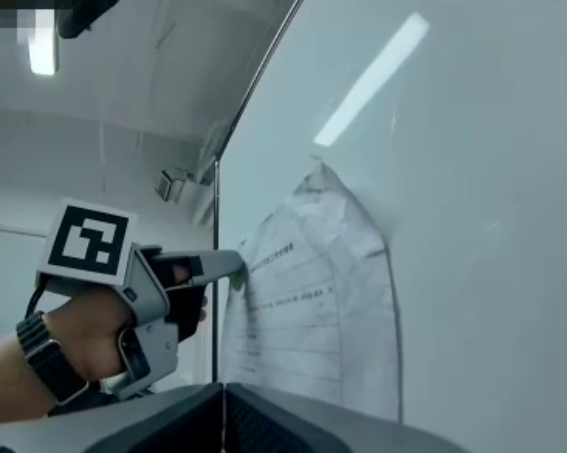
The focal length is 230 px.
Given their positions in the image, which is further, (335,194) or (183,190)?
(183,190)

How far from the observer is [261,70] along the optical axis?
1.094ft

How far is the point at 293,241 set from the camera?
0.611ft

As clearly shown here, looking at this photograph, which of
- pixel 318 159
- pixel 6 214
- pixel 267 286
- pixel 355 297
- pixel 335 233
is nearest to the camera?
pixel 355 297

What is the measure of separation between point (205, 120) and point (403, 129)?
103.86 inches

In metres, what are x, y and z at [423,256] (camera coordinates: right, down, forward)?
(0.064, 0.011, 0.104)

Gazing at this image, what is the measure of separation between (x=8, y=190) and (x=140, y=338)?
9.485ft

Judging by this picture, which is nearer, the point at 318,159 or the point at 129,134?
the point at 318,159

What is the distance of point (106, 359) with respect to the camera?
0.411ft

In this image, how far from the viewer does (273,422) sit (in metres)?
0.062

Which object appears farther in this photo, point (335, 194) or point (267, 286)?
point (267, 286)

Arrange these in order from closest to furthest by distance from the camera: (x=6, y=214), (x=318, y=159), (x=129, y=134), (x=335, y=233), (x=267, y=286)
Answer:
1. (x=335, y=233)
2. (x=318, y=159)
3. (x=267, y=286)
4. (x=6, y=214)
5. (x=129, y=134)

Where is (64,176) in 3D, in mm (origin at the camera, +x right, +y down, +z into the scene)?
(-2206, -655, 1779)

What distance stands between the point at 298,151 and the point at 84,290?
0.217 m

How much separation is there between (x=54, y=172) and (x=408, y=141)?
2930mm

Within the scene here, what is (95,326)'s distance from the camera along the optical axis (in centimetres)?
12.5

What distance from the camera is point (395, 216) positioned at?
12.2cm

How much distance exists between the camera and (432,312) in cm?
9.3

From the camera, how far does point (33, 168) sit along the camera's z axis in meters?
1.583

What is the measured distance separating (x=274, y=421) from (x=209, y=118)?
8.882 feet

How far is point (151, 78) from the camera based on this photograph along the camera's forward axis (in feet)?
6.046

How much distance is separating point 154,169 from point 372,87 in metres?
2.815

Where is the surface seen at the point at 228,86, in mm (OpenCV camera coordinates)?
(-454, -1350, 2093)
